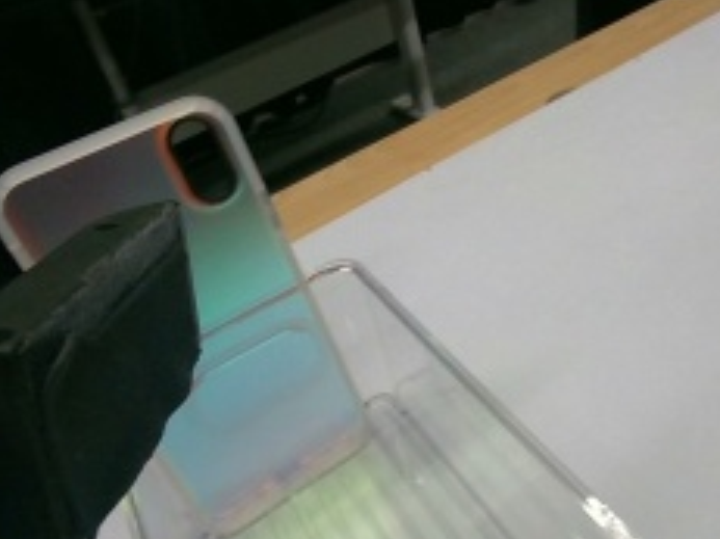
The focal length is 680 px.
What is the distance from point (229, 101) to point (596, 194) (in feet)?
4.88

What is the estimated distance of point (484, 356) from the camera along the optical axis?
0.982ft

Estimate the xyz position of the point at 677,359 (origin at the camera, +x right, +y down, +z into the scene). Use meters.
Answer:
(0.132, 0.038, 0.268)

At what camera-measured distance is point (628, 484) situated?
0.764ft

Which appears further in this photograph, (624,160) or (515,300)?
(624,160)

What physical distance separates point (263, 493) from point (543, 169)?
0.25 m

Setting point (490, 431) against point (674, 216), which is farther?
point (674, 216)

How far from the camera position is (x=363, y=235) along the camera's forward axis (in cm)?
40.0

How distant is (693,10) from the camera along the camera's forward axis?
0.58 m

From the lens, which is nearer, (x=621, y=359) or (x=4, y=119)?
(x=621, y=359)

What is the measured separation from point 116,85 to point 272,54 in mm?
415

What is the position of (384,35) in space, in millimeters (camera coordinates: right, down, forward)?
(73, -642, 1855)

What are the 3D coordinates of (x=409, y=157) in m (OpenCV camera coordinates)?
(0.038, -0.082, 0.495)

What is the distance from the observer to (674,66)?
46.6 centimetres

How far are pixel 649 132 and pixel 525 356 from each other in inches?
7.93

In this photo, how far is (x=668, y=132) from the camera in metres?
0.40

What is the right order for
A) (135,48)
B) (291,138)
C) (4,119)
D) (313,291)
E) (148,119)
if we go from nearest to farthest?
(148,119) → (313,291) → (4,119) → (135,48) → (291,138)

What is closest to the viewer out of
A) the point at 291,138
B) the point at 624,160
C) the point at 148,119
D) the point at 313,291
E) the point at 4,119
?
the point at 148,119

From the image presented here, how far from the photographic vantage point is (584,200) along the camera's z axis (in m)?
0.37

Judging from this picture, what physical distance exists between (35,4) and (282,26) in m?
0.97

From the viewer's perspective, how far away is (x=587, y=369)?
0.28m

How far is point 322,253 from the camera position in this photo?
396 mm

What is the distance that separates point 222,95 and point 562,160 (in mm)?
1435
